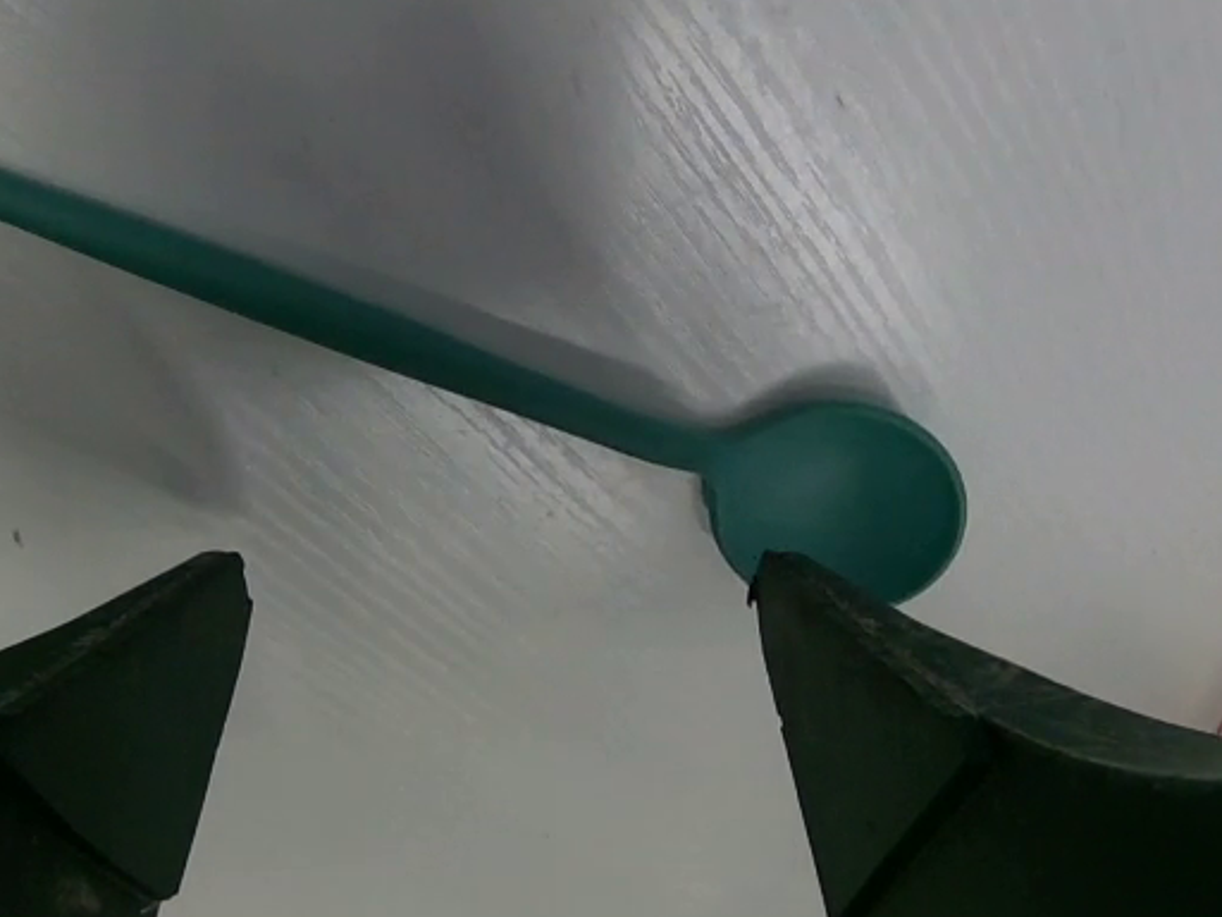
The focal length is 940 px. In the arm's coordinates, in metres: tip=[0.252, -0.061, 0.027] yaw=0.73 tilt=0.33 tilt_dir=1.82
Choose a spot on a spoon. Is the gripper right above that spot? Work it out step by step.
Spoon: pixel (834, 481)
Going straight down, the gripper lands at: (486, 503)
Gap right in the image ≈ 0.062 m
Gap up in the image ≈ 0.001 m
Image right, in the arm's axes = (cos(yaw), sin(yaw)) = (cos(0.73), sin(0.73)) = (0.745, 0.667)
Image up, in the arm's axes = (-sin(yaw), cos(yaw)) = (-0.667, 0.745)
Move = gap right × image right + gap up × image up = 0.062 × (0.745, 0.667) + 0.001 × (-0.667, 0.745) = (0.046, 0.042) m
Target = tip + move = (0.252, -0.061) + (0.046, 0.042) = (0.298, -0.019) m
Length of the move = √(0.046² + 0.042²) = 0.062 m
Lined up (within 0.02 m)? 0.062 ≥ 0.02, so no
